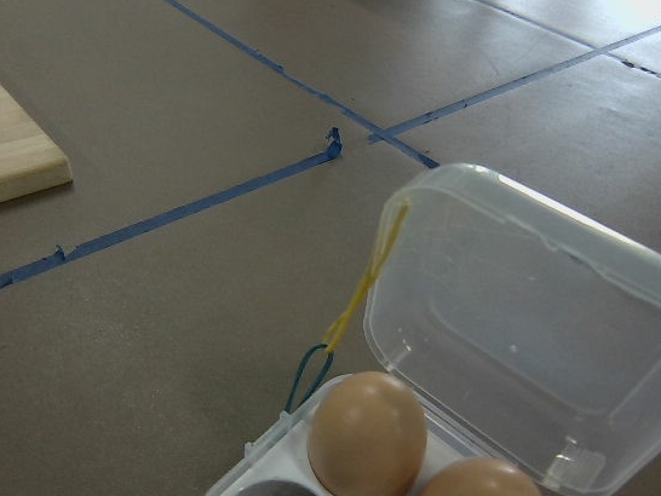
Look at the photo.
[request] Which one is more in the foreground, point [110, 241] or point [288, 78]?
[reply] point [110, 241]
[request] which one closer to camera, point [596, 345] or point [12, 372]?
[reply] point [596, 345]
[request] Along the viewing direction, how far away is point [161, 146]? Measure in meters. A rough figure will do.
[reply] 0.40 m
